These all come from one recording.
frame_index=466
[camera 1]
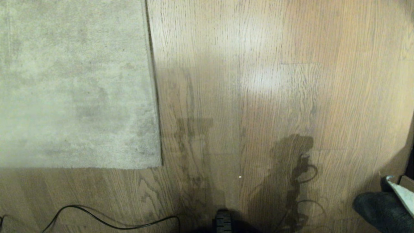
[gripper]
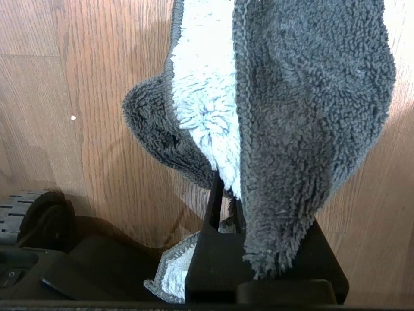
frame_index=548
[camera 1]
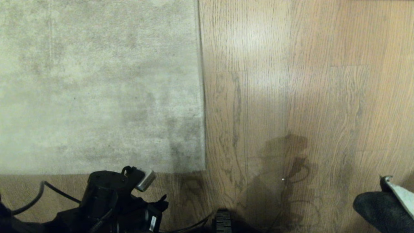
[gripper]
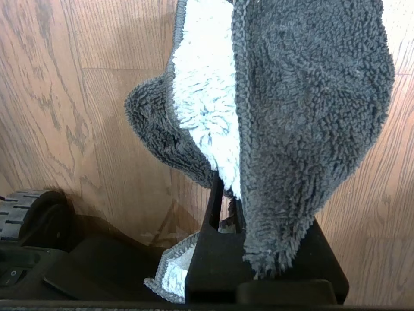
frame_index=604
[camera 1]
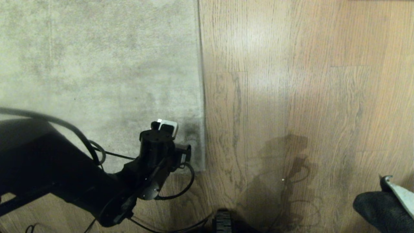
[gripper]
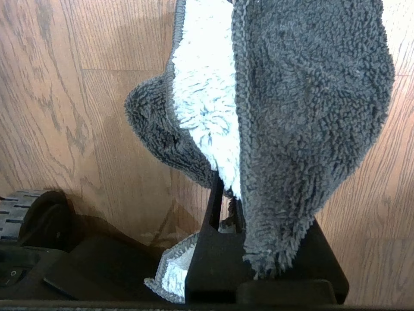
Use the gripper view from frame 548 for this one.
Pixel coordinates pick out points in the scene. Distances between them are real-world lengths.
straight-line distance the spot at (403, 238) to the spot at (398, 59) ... 13.5 inches
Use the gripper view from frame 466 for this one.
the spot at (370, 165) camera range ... 17.7 inches
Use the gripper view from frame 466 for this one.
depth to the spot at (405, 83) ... 15.4 inches
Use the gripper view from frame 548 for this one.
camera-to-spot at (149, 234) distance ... 22.1 inches
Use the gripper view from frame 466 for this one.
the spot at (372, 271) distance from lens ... 21.1 inches
